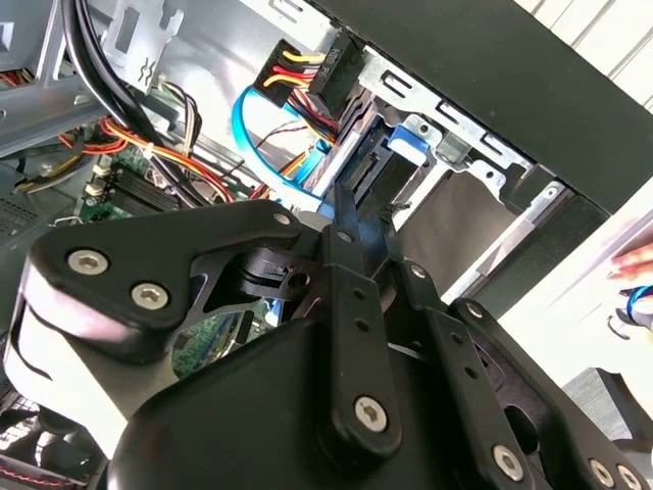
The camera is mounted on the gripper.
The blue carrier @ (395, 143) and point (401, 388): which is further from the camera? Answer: the blue carrier @ (395, 143)
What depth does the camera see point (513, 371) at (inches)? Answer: ~3.9 in
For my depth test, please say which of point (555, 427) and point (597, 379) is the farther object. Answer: point (597, 379)
